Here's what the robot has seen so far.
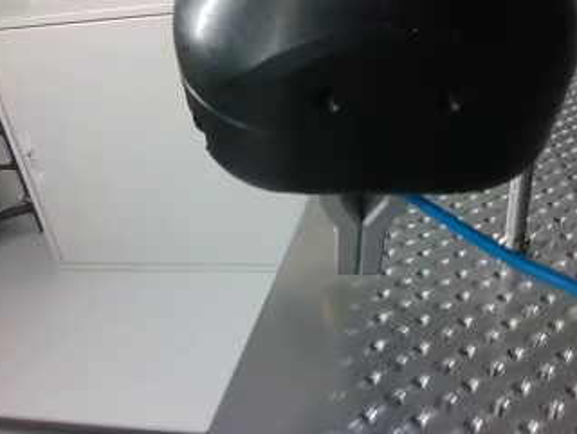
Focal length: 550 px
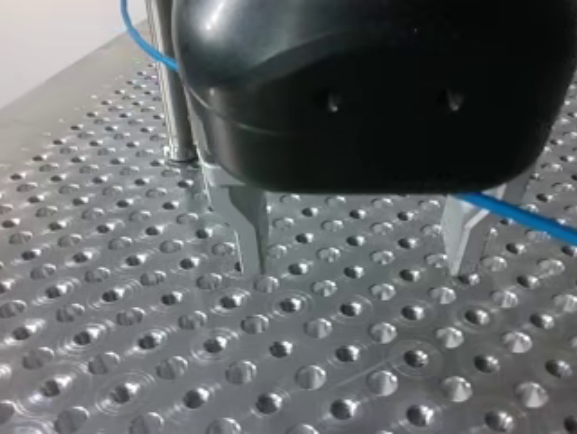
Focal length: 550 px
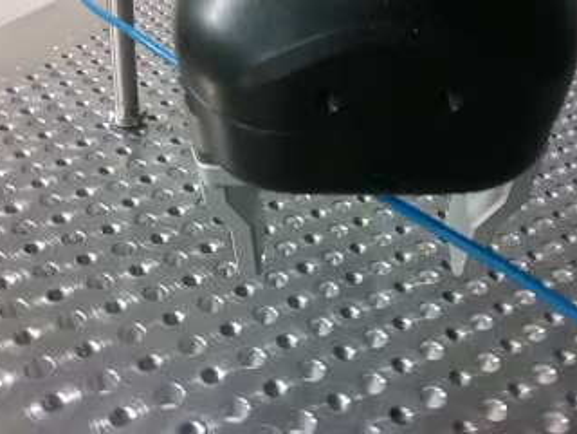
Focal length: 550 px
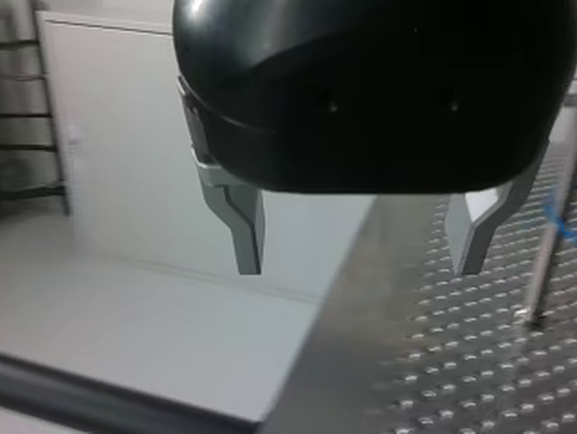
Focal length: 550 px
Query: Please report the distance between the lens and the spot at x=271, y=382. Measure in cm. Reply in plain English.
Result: It's 128 cm away.
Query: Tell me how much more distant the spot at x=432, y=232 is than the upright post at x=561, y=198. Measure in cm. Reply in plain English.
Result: That's about 15 cm.
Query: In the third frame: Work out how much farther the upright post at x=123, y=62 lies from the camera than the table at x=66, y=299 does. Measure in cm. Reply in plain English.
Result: Approximately 8 cm.
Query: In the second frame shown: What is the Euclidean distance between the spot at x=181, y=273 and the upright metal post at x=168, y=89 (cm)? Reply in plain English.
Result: It's about 10 cm.
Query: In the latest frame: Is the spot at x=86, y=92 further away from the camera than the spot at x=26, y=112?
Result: no
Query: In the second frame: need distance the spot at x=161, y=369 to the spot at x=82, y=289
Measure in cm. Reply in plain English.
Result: Around 5 cm, point to point.
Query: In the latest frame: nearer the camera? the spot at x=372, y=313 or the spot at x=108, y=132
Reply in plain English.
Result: Pretty sure it's the spot at x=372, y=313.
